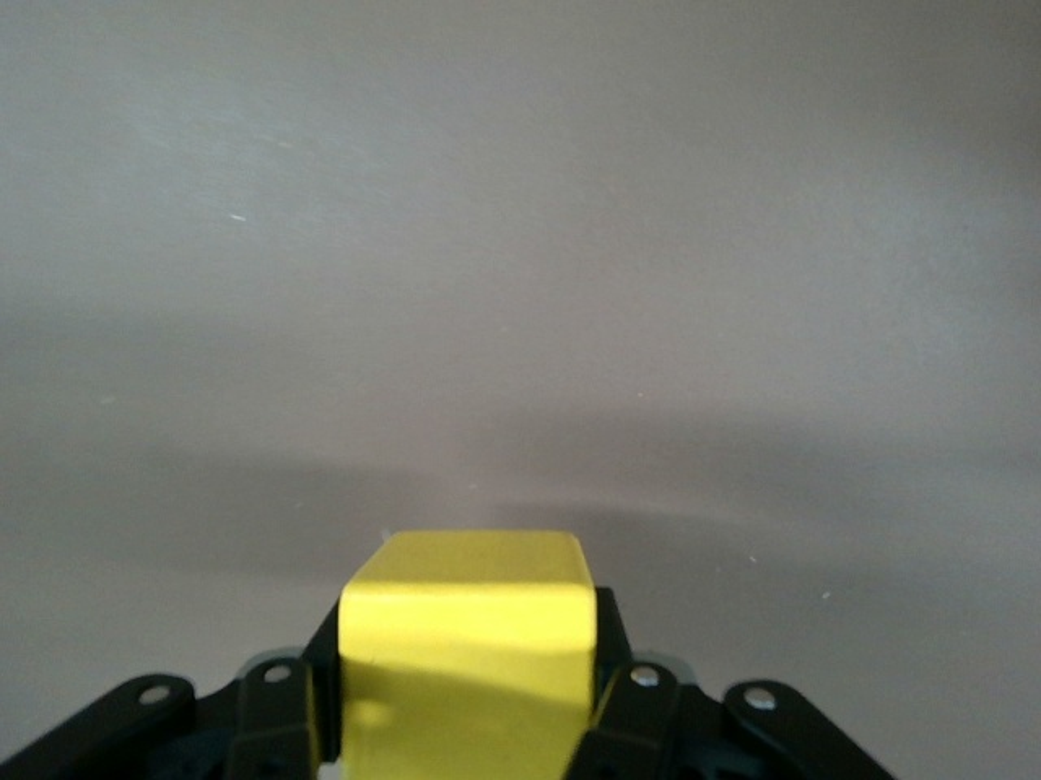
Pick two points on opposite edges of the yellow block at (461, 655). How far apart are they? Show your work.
Actual size: about 5.1 cm
Opposite edges: (342, 655), (592, 655)
Apparent size = 592 - 342 = 250 px
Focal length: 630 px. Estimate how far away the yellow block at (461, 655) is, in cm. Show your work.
Depth = focal length * actual size / apparent size = 630 * 5.1 / 250 = 12.9 cm
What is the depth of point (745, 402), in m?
0.259
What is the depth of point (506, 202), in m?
0.249
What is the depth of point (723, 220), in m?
0.249
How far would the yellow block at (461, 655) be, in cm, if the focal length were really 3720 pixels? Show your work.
Depth = focal length * actual size / apparent size = 3720 * 5.1 / 250 = 75.9 cm
